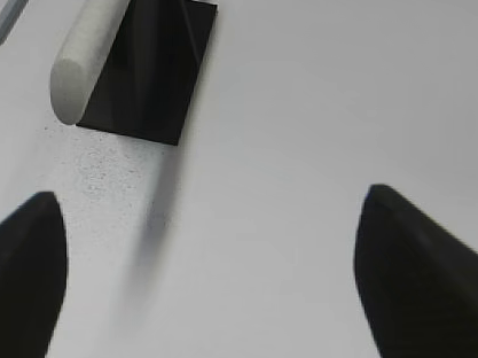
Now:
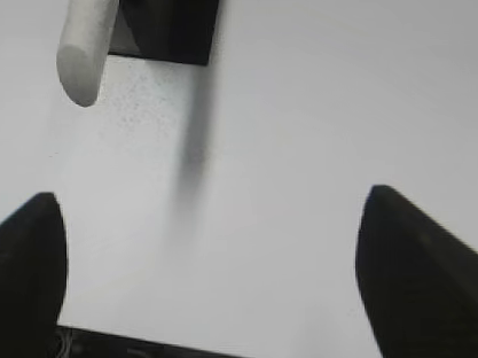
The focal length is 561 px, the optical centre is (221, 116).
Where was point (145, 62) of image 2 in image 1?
[116, 137]
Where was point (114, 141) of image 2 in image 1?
[75, 206]
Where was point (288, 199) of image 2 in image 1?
[248, 276]
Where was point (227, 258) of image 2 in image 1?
[181, 334]
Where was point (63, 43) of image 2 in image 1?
[61, 57]
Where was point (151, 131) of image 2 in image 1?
[116, 200]
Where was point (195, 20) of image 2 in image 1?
[170, 104]
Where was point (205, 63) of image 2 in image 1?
[176, 143]
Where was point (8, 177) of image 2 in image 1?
out of view
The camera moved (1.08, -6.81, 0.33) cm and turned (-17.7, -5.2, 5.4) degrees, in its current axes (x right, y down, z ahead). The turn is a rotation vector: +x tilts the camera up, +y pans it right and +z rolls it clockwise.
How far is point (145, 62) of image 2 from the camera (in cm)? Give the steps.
In image 1: (116, 137)
Lens distortion: small
With the camera's turn undone = (116, 137) rotated by (17.7, 5.2, -5.4) degrees = (160, -31)
Disparity in y = -31 − 62 = -93 px
Pixels from centre = -31 − 116 = -147 px
Depth = (focal length × move down − pixels from centre × move ahead) / disparity = (561 × (-6.81) − (-147) × 0.33) / (-93) = (-3820.41 − (-48.51)) / (-93) = -3771.9 / (-93) = 40.6 cm
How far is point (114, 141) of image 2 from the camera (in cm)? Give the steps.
In image 1: (75, 206)
Lens distortion: small
With the camera's turn undone = (75, 206) rotated by (17.7, 5.2, -5.4) degrees = (130, 42)
Disparity in y = 42 − 141 = -99 px
Pixels from centre = 42 − 116 = -74 px
Depth = (focal length × move down − pixels from centre × move ahead) / disparity = (561 × (-6.81) − (-74) × 0.33) / (-99) = (-3820.41 − (-24.42)) / (-99) = -3795.99 / (-99) = 38.3 cm
